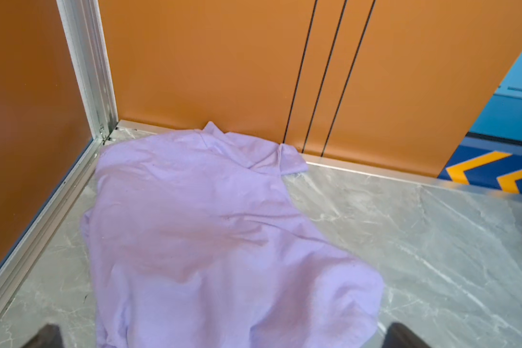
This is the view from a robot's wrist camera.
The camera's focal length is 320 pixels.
side offset from the jaws to the lavender cloth near (238, 306): right 14mm
forward end effector travel left to the lavender cloth near (238, 306): 158mm
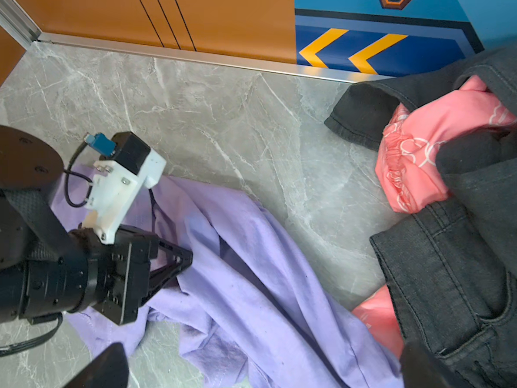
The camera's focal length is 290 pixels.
side offset from the jaws to the lavender cloth near (266, 329): right 5mm
forward end effector travel left to the pink garment near (469, 109): 241mm
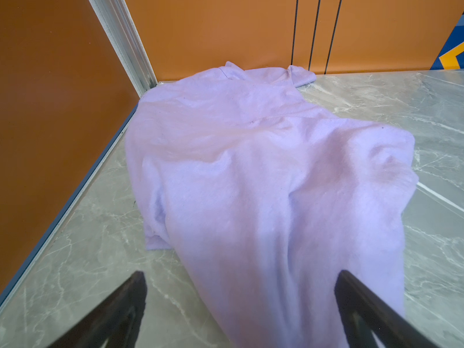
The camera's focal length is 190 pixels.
side offset from the jaws to the lavender cloth near (273, 187): right 28mm
forward end effector travel left to the lavender cloth near (273, 187): 83mm
